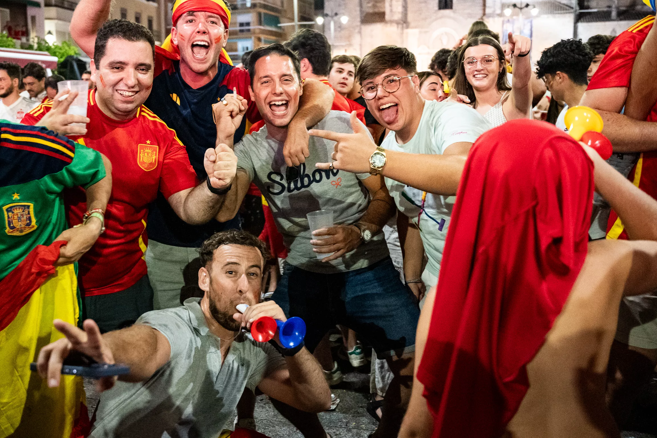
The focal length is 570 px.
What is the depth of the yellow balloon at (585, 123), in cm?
183.8
